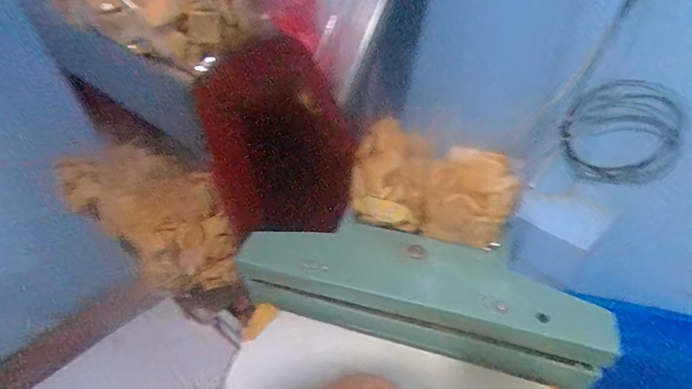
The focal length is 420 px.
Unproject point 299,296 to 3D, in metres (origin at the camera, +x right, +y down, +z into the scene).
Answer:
(-0.062, 0.135, 0.557)

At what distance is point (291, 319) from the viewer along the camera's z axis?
22.20 inches

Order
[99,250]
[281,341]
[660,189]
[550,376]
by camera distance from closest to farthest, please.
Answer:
[550,376] < [281,341] < [99,250] < [660,189]

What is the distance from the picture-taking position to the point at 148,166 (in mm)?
886

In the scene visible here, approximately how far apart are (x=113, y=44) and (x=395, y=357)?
570 mm

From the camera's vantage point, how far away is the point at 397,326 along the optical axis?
538mm

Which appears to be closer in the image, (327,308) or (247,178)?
(327,308)

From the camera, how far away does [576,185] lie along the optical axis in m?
0.902

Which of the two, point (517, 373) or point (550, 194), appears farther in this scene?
point (550, 194)

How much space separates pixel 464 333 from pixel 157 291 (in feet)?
1.855

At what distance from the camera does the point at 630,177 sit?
842 mm

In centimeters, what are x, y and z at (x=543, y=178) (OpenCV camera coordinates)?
(42.2, -3.5, 90.1)

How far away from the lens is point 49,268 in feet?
2.436

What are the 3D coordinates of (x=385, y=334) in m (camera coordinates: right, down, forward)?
(0.052, 0.184, 0.552)

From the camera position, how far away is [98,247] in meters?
0.744

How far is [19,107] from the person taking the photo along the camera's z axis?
0.828m

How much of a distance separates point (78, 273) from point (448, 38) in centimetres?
82.4

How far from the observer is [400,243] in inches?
21.65

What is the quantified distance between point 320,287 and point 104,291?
1.563 ft

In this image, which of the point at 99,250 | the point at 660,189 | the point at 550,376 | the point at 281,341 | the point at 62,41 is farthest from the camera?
the point at 660,189

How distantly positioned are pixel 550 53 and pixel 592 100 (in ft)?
0.494

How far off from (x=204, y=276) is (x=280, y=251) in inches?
10.39

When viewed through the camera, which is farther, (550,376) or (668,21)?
(668,21)
